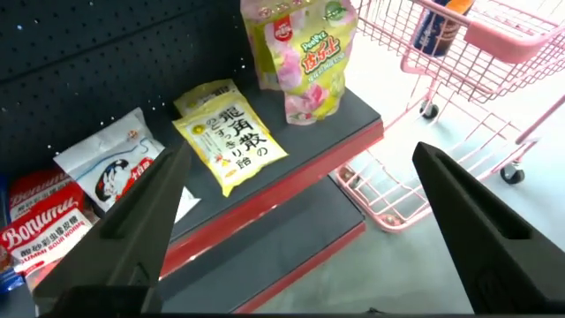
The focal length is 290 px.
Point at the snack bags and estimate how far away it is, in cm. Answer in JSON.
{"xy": [231, 132], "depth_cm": 53.3}
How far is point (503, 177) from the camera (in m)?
1.060
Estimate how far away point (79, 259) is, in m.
0.074
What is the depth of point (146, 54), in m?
0.527
